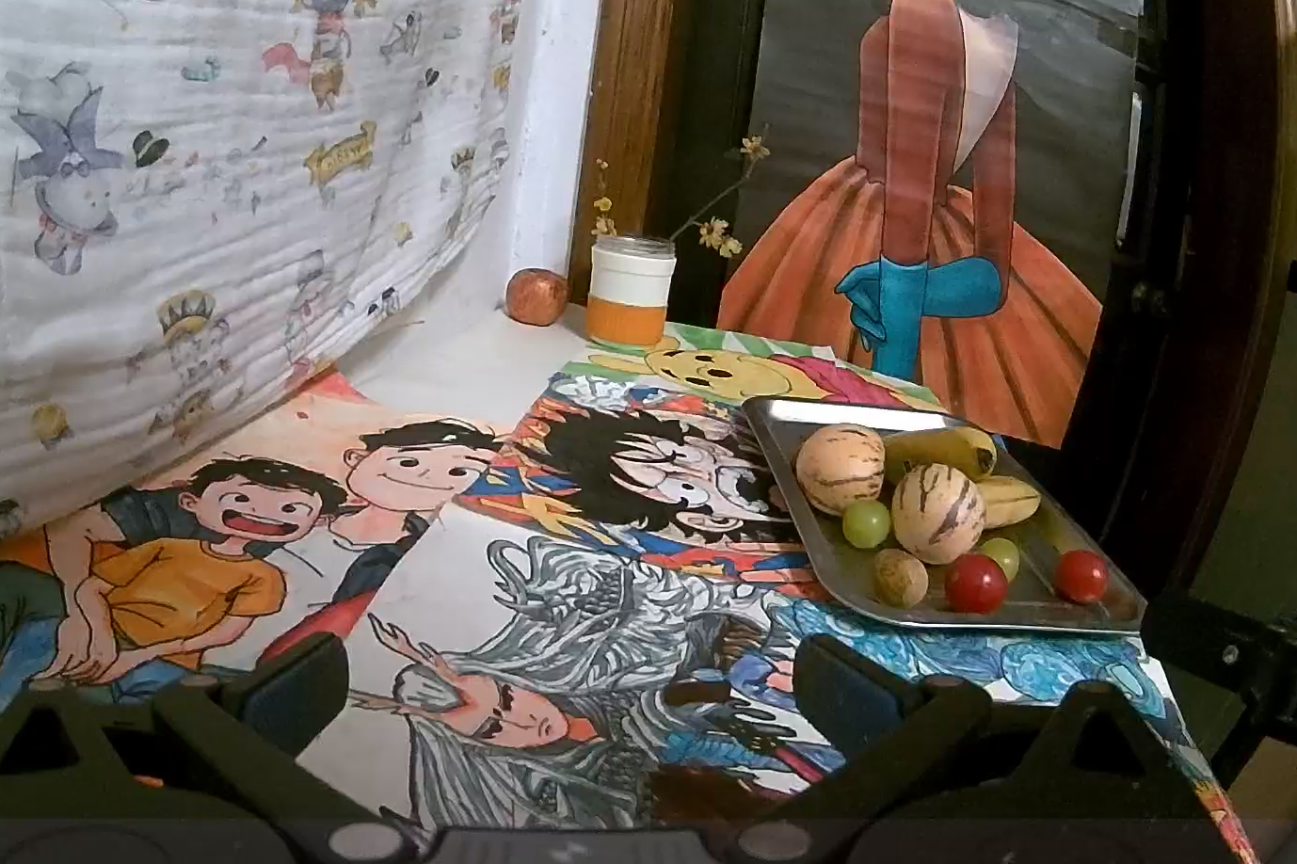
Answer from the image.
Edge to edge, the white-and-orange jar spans 0.078 m.
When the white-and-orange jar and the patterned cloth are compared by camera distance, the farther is the white-and-orange jar.
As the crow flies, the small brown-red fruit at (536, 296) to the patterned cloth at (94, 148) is 0.539 m.
